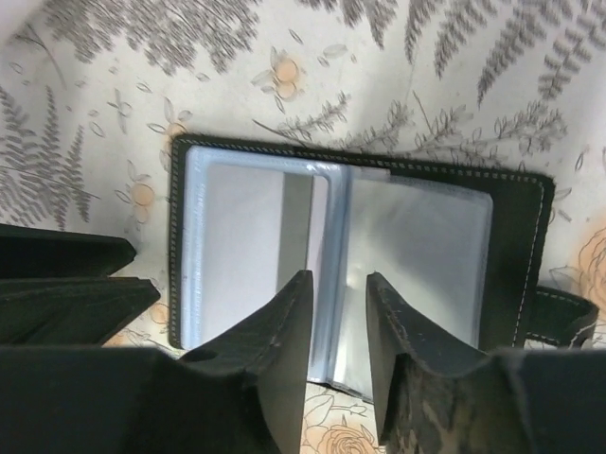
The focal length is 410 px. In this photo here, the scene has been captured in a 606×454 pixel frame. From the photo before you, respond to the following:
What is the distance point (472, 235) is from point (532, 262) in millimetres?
24

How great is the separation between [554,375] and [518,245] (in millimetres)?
129

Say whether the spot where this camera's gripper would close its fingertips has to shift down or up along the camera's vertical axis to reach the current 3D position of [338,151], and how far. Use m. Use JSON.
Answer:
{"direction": "up", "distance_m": 0.051}

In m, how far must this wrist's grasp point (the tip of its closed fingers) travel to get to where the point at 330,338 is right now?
0.037

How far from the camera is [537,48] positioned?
0.136 meters

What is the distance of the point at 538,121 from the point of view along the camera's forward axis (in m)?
0.139

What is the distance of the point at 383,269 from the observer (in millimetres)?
163

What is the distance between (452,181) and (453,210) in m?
0.011

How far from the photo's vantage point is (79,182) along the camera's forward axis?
0.735 ft

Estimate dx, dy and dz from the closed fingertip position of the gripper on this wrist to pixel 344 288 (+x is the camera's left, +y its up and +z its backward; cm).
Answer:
(-0.4, -0.5, -2.1)

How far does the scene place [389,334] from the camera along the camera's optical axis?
0.292 ft

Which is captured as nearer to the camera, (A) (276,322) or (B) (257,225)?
(A) (276,322)

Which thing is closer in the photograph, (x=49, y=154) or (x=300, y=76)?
(x=300, y=76)

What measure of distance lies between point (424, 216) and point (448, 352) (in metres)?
0.087

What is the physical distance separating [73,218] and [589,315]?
0.806 ft

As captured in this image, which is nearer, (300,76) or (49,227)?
(300,76)

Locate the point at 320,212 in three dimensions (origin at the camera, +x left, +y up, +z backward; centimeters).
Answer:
(-0.8, 0.6, -16.8)

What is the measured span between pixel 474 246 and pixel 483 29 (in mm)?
79

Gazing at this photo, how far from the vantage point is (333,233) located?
6.59 inches

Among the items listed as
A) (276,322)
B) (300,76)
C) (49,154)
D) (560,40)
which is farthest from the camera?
(49,154)

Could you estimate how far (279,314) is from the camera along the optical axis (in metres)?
0.102

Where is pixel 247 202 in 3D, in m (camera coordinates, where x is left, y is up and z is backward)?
(0.023, 0.010, -0.180)

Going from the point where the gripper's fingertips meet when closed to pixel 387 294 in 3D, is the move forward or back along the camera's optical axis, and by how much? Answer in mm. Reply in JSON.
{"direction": "back", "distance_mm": 33}

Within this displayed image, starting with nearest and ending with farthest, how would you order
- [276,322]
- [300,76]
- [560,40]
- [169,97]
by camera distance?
[276,322] → [560,40] → [300,76] → [169,97]

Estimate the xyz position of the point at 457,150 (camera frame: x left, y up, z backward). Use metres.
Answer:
(-0.059, 0.029, -0.150)

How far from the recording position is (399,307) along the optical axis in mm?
103

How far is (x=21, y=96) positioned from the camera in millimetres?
231
